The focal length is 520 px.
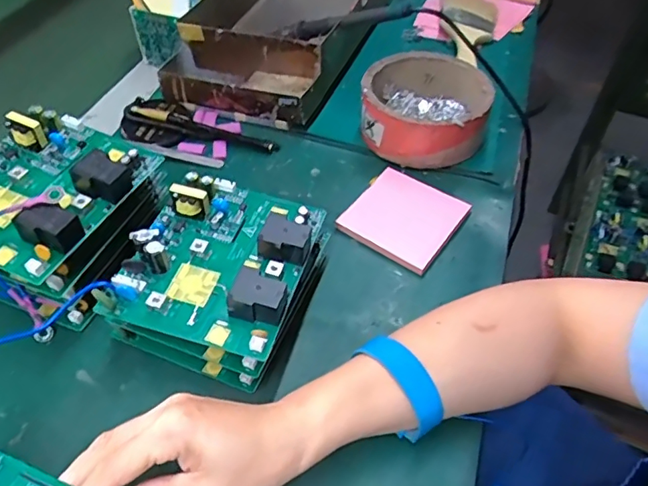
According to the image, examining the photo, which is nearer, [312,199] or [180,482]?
[180,482]

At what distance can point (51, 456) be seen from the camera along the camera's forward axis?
0.326m

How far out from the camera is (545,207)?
1.373 metres

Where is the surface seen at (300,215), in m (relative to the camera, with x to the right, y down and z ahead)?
(-0.016, -0.020, 0.368)

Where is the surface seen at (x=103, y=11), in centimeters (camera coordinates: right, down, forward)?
(-29.6, -31.1, 70.3)

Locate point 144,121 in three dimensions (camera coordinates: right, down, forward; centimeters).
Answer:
(-17.7, -12.0, 51.6)

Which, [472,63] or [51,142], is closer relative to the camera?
[51,142]

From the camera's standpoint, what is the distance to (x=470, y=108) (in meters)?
0.523

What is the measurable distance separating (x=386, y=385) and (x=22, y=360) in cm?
25.6

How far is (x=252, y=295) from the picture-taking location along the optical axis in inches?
12.41

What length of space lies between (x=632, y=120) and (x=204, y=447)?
1195 mm

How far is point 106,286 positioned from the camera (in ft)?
1.069

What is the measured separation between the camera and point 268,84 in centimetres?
51.3

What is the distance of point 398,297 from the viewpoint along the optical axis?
39.9 cm

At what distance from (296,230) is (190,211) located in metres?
0.080

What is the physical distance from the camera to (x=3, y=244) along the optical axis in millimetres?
335

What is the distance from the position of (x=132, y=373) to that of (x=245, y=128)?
26.5 centimetres

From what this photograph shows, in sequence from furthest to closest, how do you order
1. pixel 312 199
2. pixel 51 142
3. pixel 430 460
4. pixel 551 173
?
pixel 551 173 → pixel 312 199 → pixel 51 142 → pixel 430 460

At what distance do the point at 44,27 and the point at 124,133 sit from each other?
11.80 inches

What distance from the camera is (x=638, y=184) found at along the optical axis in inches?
43.24

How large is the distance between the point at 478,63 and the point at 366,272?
0.833 ft

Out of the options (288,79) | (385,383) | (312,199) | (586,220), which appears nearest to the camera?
(385,383)

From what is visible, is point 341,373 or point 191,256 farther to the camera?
point 191,256
